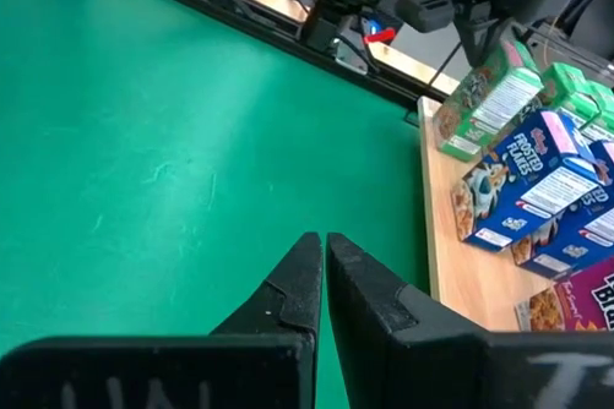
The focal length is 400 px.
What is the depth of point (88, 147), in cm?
34.7
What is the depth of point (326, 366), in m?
0.301
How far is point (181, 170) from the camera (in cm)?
36.8
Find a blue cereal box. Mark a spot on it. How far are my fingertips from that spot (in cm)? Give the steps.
Where the fingertips would meet: at (330, 255), depth: about 10.9 cm
Blue cereal box: at (533, 175), depth: about 32.2 cm
Ahead = object depth - fingertip depth = 32.2 - 10.9 = 21.3 cm
Right of the fingertips: about 18.6 cm
Down from the fingertips: about -2.8 cm
Total distance = sqrt(ahead^2 + right^2 + down^2) = sqrt(21.3^2 + 18.6^2 + (-2.8)^2) = 28.4 cm
